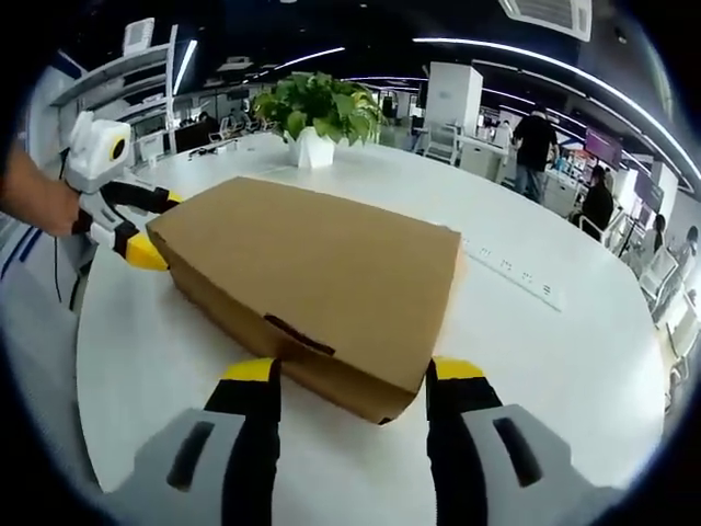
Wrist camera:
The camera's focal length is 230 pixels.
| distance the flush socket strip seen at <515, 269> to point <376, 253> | 29 centimetres |
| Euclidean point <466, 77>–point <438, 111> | 116 centimetres |
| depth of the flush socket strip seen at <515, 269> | 30 centimetres |
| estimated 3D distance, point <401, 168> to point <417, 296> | 69 centimetres |
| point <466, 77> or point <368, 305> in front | point <368, 305> |
